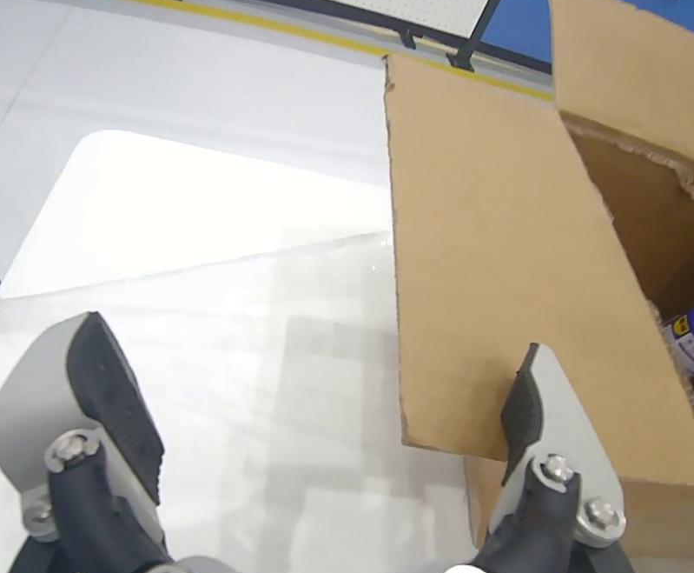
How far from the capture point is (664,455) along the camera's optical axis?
13.9cm

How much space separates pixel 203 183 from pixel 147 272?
0.109m

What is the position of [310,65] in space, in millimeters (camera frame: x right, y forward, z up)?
(-157, 1811, 935)

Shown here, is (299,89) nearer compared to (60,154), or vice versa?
(60,154)

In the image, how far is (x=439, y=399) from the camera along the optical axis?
0.127 metres

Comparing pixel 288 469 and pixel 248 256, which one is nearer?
pixel 288 469

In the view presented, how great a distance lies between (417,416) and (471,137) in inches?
5.83

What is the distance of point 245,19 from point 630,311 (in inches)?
85.28

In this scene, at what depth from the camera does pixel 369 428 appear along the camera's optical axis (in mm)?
281

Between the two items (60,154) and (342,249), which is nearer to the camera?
(342,249)

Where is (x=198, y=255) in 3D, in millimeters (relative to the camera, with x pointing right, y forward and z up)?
(-116, 319, 25)

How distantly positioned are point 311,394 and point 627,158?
0.874ft

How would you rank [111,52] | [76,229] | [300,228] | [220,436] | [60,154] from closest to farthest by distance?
[220,436] → [76,229] → [300,228] → [60,154] → [111,52]

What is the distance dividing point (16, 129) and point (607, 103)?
1.410m

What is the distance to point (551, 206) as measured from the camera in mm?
195

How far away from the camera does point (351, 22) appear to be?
2182 mm

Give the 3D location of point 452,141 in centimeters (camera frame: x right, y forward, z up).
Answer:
(5.0, 20.6, 6.9)

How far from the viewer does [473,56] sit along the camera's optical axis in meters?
2.363

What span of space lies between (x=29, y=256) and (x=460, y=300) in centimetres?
29.5

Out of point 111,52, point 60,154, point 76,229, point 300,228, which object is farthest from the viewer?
point 111,52

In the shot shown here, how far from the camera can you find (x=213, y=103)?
1453 mm

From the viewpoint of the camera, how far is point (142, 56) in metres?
1.484

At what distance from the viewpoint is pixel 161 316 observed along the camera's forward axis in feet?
0.917
